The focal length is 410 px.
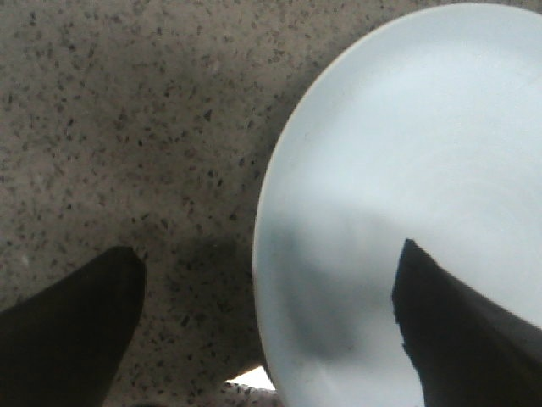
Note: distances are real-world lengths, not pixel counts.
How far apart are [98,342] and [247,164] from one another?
3.41 inches

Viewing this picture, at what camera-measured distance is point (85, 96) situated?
0.149 m

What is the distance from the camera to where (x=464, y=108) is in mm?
175

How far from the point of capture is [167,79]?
0.510ft

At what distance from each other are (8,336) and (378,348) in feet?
0.419

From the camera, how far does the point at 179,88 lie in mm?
156

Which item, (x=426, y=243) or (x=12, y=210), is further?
(x=426, y=243)

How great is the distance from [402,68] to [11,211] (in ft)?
0.490

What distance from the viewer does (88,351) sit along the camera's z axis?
0.266 feet

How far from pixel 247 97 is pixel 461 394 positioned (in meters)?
0.118

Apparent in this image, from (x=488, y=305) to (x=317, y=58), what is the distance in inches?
4.57

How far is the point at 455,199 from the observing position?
171mm

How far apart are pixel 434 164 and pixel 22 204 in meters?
0.154

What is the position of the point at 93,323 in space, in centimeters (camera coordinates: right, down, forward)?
(-3.5, 2.7, 8.3)

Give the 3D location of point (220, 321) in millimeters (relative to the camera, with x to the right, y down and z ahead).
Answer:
(-18, 49, 148)

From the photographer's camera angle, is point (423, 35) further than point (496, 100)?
No

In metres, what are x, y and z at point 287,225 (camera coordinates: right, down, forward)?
(0.006, 0.014, 0.148)

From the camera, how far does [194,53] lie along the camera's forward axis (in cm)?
15.9

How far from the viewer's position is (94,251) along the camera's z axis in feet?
0.468

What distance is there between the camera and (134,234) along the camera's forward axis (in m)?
0.146
